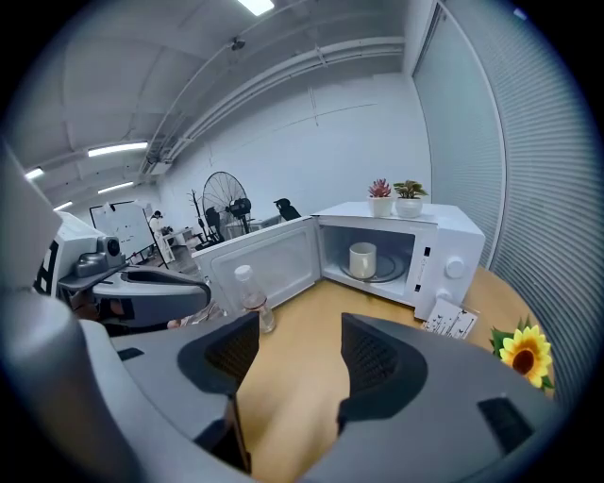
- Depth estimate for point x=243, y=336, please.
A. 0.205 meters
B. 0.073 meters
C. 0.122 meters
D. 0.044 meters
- B
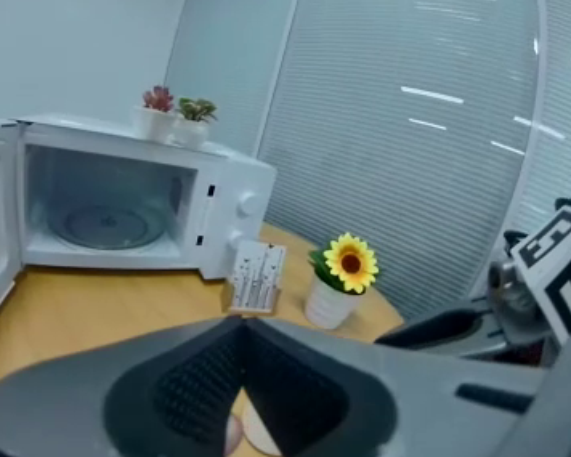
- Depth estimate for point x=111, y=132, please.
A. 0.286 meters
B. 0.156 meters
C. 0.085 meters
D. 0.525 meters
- A
